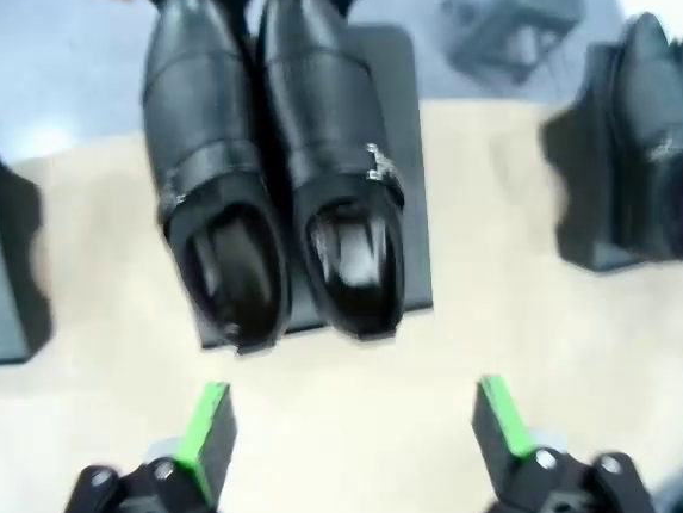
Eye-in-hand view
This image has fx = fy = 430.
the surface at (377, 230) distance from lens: 0.231 meters.
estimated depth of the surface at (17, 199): 0.340 meters.
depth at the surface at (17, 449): 0.355 meters.
